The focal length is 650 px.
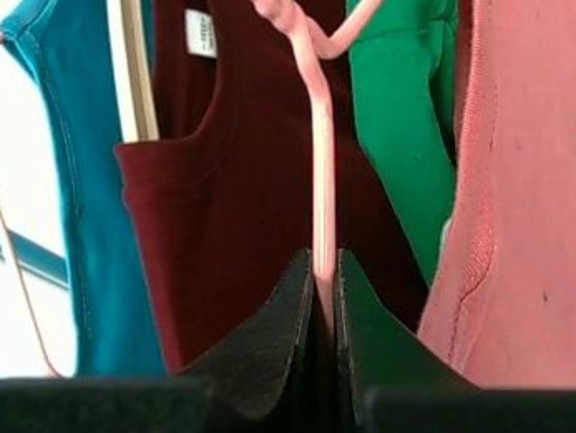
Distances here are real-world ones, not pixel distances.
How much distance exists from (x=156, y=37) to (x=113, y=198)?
87 millimetres

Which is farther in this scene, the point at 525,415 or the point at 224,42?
the point at 224,42

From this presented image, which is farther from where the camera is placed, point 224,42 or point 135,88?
point 224,42

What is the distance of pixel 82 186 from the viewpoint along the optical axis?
33.5cm

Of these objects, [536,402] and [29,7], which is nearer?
[536,402]

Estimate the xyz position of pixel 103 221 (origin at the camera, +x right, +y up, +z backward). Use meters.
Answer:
(-0.093, -0.002, -0.336)

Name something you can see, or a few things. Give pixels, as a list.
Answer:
- hanger (322,103)

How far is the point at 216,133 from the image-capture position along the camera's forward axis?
29.2cm

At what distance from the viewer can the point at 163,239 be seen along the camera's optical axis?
0.803ft

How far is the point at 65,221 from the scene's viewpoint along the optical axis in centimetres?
32.6

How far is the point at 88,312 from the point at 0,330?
0.701 m

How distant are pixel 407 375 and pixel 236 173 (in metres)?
0.223

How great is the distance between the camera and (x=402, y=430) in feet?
0.111

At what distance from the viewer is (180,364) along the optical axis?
0.806 ft

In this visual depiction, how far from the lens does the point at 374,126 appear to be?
228 mm

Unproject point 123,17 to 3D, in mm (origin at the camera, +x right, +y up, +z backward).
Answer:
(-68, 82, -269)

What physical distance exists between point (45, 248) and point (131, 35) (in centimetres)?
19.4

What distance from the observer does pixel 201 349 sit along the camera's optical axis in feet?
0.824
